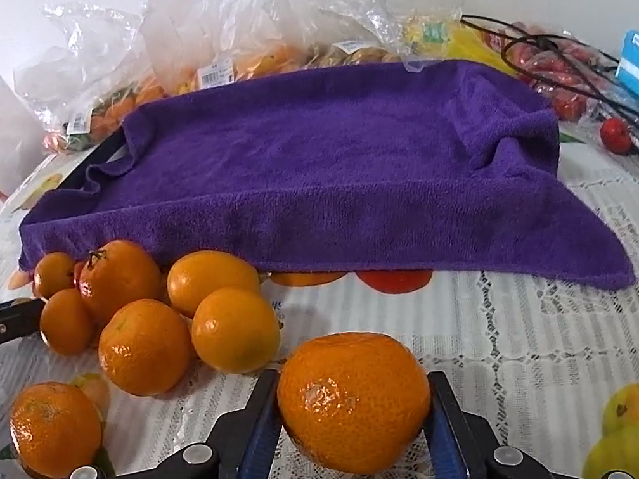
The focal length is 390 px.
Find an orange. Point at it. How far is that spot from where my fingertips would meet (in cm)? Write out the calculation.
Where the fingertips would meet: pixel (356, 388), depth ≈ 12.9 cm
Orange: pixel (354, 395), depth ≈ 9.4 cm
Ahead = object depth - fingertip depth = 9.4 - 12.9 = -3.5 cm
Right of the fingertips ≈ -0.1 cm
Down from the fingertips ≈ -0.8 cm
Straight-line distance = sqrt(ahead^2 + right^2 + down^2) = sqrt((-3.5)^2 + (-0.1)^2 + (-0.8)^2) = 3.6 cm
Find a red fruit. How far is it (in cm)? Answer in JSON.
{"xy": [615, 135], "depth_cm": 22.8}
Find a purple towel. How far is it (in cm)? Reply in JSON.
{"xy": [357, 166], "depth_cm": 24.1}
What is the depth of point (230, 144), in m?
0.30
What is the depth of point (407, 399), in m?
0.10
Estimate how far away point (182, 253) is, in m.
0.19
